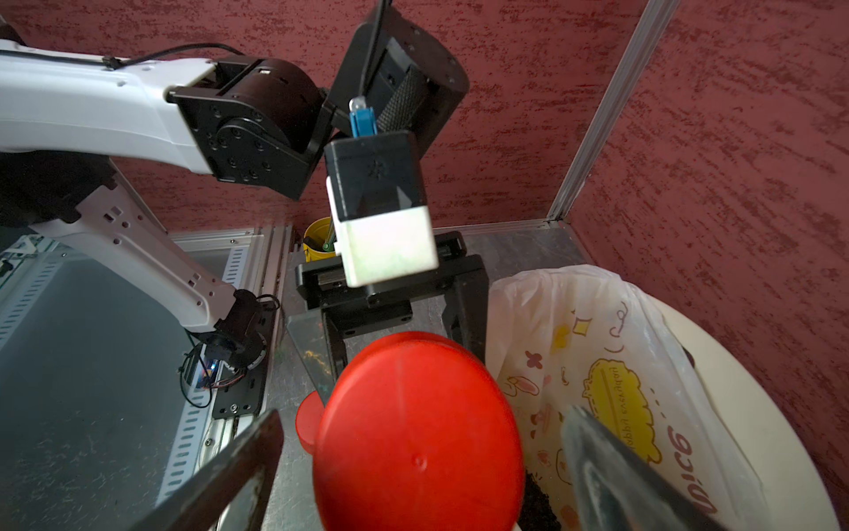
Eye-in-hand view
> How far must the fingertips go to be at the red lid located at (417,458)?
0.4 inches.
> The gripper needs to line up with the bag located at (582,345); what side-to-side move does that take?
Right by 7.0 inches.
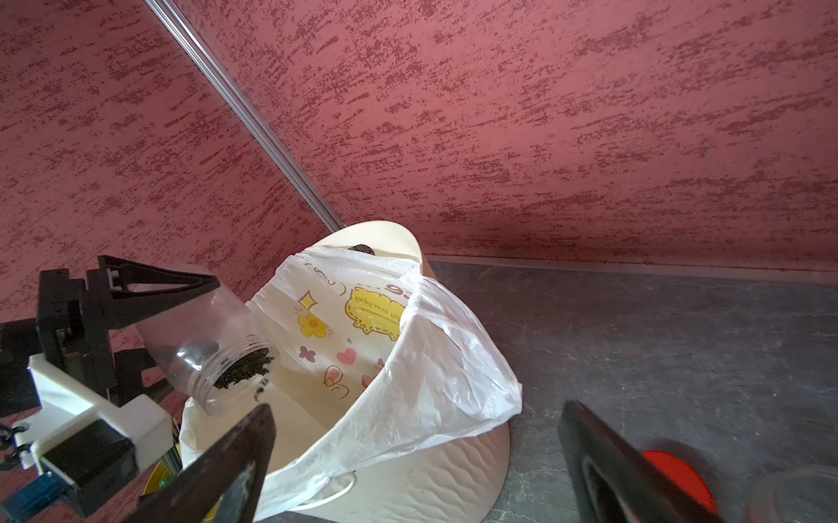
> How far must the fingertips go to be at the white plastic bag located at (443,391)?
4.5 inches.
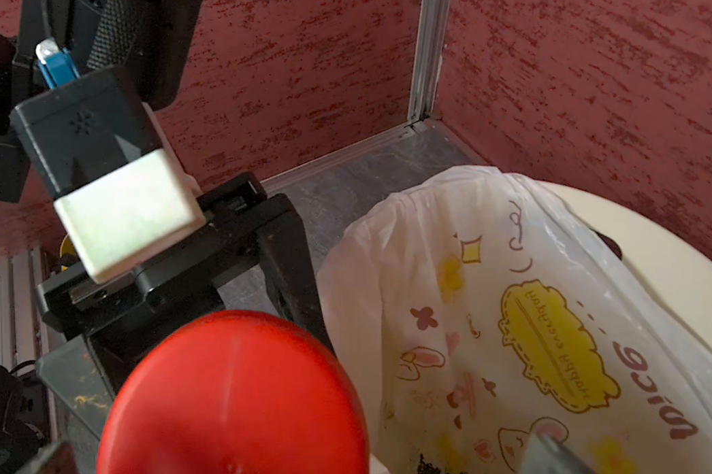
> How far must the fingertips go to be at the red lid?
0.7 inches.
